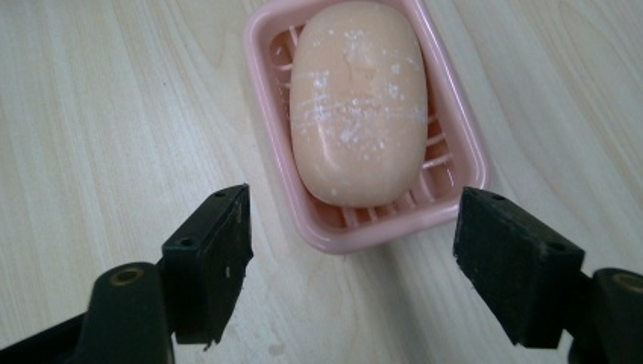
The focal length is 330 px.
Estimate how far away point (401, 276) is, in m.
0.160
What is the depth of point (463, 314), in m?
0.155
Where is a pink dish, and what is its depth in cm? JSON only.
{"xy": [341, 231], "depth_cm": 13.4}
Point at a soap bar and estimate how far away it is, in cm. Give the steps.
Position in the image: (358, 79)
Edge pixels: (290, 104), (426, 104)
Size in the image = 426 - 290 = 136 px
True size ~ 5.6 cm
Distance = focal length * true size / size in the image = 330 * 5.6 / 136 = 13.6 cm
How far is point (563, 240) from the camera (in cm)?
6.8
